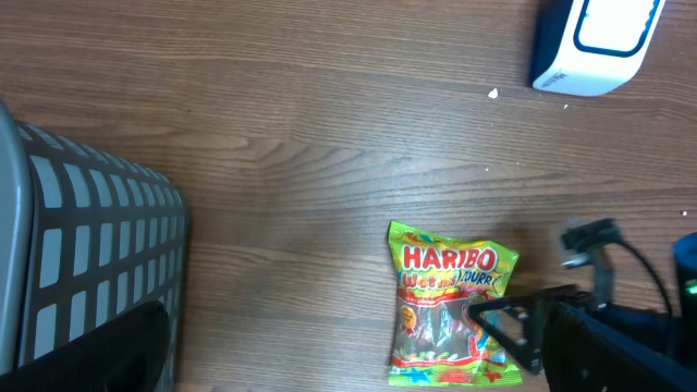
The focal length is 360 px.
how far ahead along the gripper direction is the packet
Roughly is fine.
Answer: approximately 240 millimeters
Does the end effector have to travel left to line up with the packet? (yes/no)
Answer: no
